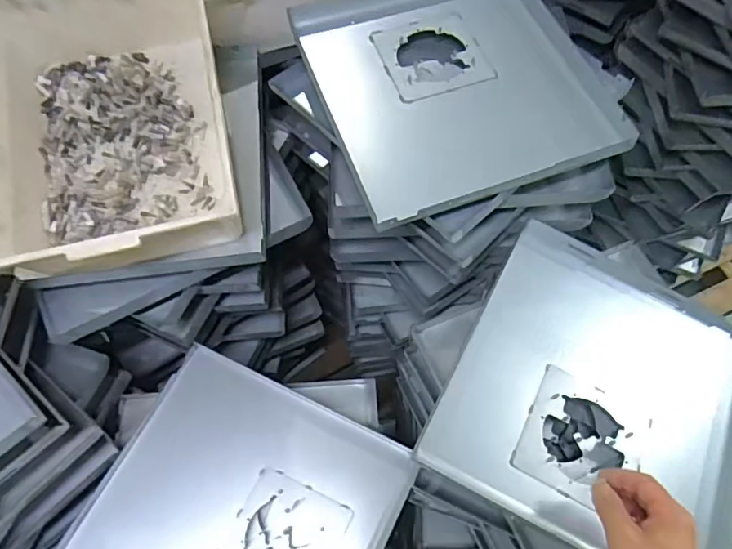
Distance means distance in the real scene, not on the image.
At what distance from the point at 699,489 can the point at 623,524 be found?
0.179 metres

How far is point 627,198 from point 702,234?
0.173 metres

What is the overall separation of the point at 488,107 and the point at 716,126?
0.507 m

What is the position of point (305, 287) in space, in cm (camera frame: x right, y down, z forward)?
(-10.0, 2.4, 92.0)

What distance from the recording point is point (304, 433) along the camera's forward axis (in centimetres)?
70.5

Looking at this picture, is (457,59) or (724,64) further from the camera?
(724,64)

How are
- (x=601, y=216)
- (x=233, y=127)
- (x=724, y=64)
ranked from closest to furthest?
(x=233, y=127)
(x=724, y=64)
(x=601, y=216)

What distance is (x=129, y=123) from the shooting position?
2.379 ft

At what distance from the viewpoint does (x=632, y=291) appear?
0.660 meters

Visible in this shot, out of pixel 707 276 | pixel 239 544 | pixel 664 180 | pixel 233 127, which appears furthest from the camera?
pixel 707 276

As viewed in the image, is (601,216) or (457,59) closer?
(457,59)

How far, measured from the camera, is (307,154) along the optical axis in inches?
31.63

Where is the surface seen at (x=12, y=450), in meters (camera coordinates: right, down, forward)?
(-0.363, 0.183, 0.568)

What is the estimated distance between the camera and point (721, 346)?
0.640 m

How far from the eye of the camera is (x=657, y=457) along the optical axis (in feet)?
1.846

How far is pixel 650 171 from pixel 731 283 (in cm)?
49.5

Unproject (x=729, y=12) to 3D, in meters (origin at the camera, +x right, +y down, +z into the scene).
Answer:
(0.535, -0.383, 0.783)

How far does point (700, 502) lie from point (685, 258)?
2.601 ft

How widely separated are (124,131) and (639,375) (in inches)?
28.02

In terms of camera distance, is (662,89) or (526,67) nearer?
(526,67)

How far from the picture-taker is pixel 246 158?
0.706 m

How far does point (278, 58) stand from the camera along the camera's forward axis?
77.2 cm

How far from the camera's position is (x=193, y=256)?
2.214ft
